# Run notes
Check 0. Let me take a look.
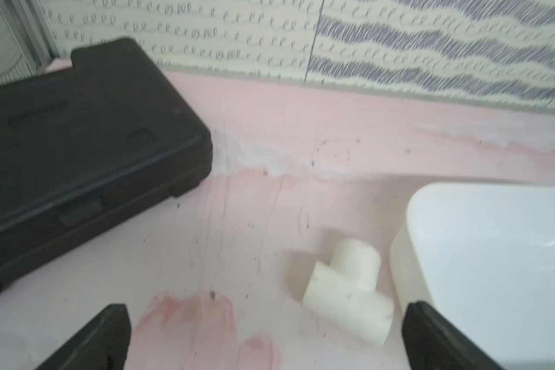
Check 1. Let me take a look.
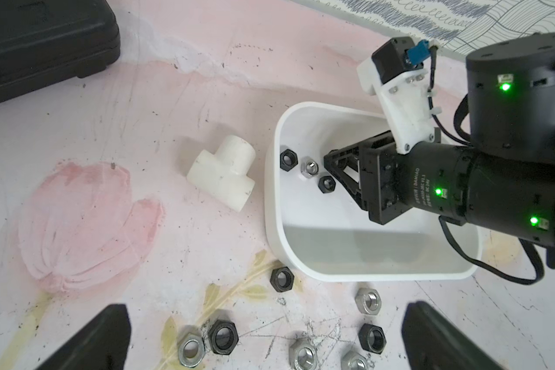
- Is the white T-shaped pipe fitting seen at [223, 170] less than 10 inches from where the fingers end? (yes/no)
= Yes
